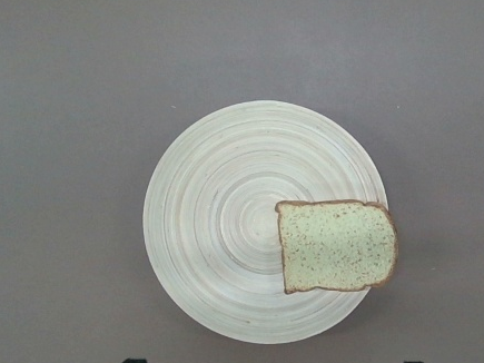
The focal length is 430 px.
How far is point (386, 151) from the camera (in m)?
0.548
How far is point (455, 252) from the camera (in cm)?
56.3
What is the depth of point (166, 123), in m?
0.547
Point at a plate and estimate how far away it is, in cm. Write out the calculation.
Location: (252, 156)
Edges: (234, 337), (288, 104)
Size in the image = sqrt((288 - 234)**2 + (337 - 104)**2) = 239 px
Real size ~ 30.1 cm
Distance = focal length * real size / size in the image = 430 * 30.1 / 239 = 54.2 cm
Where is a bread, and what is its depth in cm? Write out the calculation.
Location: (338, 245)
Edges: (281, 247), (398, 242)
Size in the image = sqrt((398 - 281)**2 + (247 - 242)**2) = 117 px
Real size ~ 14.2 cm
Distance = focal length * real size / size in the image = 430 * 14.2 / 117 = 52.2 cm
